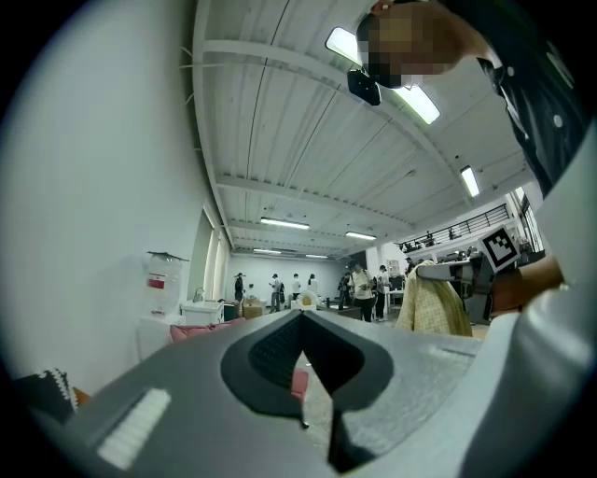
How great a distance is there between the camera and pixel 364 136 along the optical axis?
146.4 cm

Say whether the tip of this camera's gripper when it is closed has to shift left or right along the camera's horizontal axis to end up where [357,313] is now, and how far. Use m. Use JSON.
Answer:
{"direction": "right", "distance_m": 0.974}

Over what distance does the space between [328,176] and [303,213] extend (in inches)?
53.93

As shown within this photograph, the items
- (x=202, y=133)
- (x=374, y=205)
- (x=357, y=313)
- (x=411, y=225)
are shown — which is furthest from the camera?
(x=411, y=225)

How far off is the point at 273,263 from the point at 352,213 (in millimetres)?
3370

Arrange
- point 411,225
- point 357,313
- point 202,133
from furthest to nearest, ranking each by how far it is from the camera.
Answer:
1. point 411,225
2. point 357,313
3. point 202,133

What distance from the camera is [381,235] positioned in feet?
15.065

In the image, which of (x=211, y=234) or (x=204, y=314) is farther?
(x=211, y=234)

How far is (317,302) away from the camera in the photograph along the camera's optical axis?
161.98 inches

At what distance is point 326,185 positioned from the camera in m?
2.462

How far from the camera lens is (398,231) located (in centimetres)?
418.5

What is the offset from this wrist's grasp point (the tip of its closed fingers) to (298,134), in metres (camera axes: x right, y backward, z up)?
(-0.012, -1.414, 1.388)

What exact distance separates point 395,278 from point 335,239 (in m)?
2.631

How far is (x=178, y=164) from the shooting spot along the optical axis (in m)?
1.126

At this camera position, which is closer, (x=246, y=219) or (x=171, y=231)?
(x=171, y=231)

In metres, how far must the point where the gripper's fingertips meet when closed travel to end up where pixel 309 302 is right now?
4.496

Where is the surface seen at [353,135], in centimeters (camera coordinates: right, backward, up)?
(68.2, -147.7, 133.4)

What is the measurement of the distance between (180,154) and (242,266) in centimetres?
422.1

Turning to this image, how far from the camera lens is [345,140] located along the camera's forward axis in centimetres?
156.0

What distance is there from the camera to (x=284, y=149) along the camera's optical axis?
174.4cm

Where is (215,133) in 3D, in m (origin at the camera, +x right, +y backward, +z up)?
(-1.074, -1.374, 1.378)

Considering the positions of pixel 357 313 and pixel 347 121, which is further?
pixel 357 313

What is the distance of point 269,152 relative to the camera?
178.3 cm

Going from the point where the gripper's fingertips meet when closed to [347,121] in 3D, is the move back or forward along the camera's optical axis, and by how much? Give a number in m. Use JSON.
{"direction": "forward", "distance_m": 1.104}

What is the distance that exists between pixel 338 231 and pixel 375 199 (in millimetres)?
1937

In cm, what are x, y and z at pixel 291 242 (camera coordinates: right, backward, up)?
(-29.1, -523.7, -5.4)

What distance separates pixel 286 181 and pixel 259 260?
342.5 centimetres
